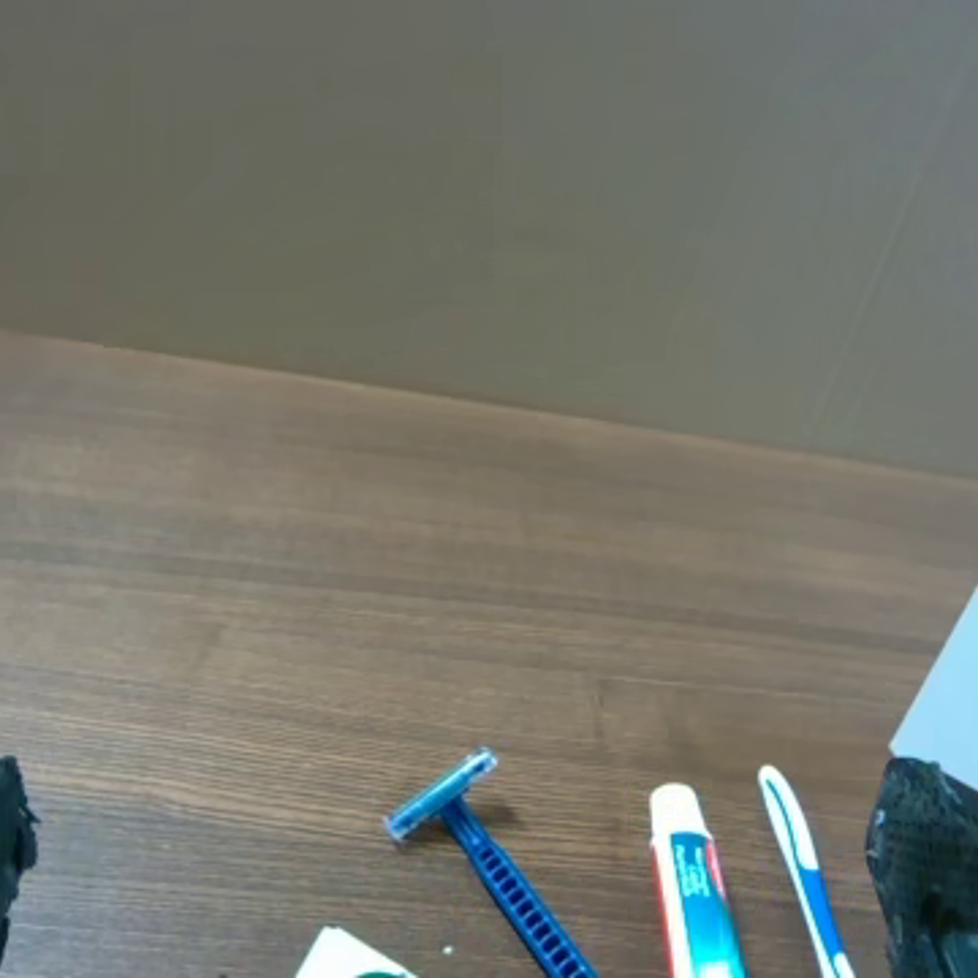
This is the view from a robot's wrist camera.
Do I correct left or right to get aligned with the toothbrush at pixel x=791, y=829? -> Right
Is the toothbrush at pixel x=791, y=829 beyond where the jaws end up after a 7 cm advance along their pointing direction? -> Yes
